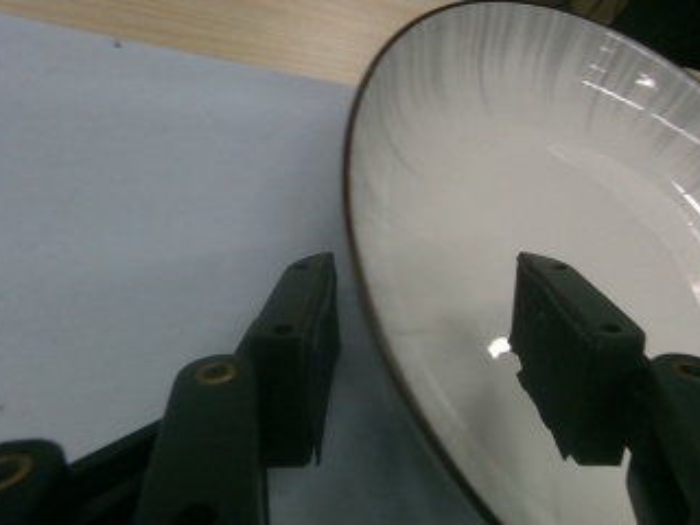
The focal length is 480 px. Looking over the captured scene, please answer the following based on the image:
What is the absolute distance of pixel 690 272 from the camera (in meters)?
0.17

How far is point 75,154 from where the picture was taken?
0.11 m

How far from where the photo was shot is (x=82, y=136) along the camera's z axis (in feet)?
0.37

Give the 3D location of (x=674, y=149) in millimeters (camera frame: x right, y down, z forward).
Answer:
(121, -42, 168)

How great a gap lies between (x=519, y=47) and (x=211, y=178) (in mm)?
109

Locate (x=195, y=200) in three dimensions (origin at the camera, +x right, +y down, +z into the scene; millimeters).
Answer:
(-36, -15, 115)

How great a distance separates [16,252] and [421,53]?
4.19 inches

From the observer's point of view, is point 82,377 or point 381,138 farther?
point 381,138

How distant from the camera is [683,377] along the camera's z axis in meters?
0.06

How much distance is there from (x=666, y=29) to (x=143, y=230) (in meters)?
1.40

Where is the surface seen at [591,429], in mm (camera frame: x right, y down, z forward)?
(36, 25, 67)

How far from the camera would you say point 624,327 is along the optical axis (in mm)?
65

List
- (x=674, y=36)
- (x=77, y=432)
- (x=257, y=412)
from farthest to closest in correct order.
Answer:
(x=674, y=36) > (x=77, y=432) > (x=257, y=412)

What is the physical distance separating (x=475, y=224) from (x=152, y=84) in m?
0.10

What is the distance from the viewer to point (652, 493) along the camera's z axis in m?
0.06

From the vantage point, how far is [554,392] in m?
0.08

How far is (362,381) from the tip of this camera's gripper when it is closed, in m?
0.03

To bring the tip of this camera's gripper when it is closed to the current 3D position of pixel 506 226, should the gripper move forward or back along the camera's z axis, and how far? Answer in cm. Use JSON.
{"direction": "forward", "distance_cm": 3.0}

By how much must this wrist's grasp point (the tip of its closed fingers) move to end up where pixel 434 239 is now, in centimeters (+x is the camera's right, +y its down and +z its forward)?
(0.5, -1.4, 1.3)

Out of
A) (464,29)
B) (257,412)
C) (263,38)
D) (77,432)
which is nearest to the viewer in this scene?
(257,412)

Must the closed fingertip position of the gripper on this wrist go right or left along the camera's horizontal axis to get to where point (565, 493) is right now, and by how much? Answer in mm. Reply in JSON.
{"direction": "right", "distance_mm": 32}

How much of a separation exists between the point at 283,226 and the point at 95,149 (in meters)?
0.05

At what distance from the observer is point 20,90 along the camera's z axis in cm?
11.3

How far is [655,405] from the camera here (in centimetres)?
5.8

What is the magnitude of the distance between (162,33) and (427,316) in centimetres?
13.3

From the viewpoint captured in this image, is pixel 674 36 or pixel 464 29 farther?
pixel 674 36
